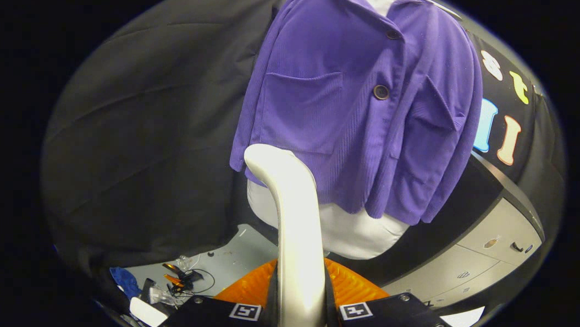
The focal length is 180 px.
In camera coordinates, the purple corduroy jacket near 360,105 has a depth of 0.192 m.
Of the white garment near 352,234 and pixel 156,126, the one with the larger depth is pixel 156,126.
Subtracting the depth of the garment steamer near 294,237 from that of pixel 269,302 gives -0.039 m.
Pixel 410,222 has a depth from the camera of 0.223 m.
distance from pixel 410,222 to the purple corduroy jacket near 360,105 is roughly 0.213 m
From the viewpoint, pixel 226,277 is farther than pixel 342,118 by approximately 0.795 m.
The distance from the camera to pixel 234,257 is 1.121 m.
